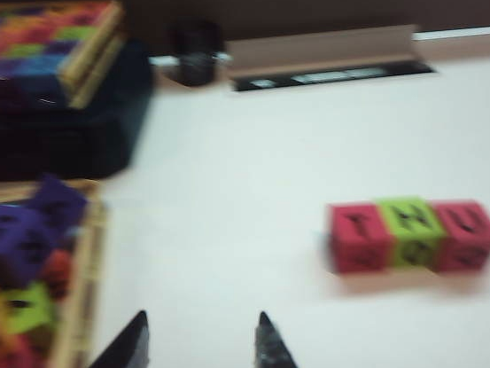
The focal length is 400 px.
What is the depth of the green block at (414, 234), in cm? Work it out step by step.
Real span ≈ 6.9 cm
Edges: (406, 197), (422, 265)
Span in the image = √((422 - 406)² + (265 - 197)²) = 70 px
Distance = focal length × real span / span in the image = 400 × 6.9 / 70 = 39.4 cm
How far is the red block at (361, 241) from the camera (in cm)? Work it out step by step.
Real span ≈ 6.7 cm
Edges: (360, 204), (363, 270)
Span in the image = √((363 - 360)² + (270 - 204)²) = 66 px
Distance = focal length × real span / span in the image = 400 × 6.7 / 66 = 40.6 cm
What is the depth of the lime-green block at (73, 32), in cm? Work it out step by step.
Real span ≈ 5.2 cm
Edges: (57, 32), (91, 32)
Span in the image = 91 - 57 = 34 px
Distance = focal length × real span / span in the image = 400 × 5.2 / 34 = 61.2 cm
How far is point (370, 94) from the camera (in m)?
0.69
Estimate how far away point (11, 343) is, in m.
0.31
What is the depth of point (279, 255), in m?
0.44
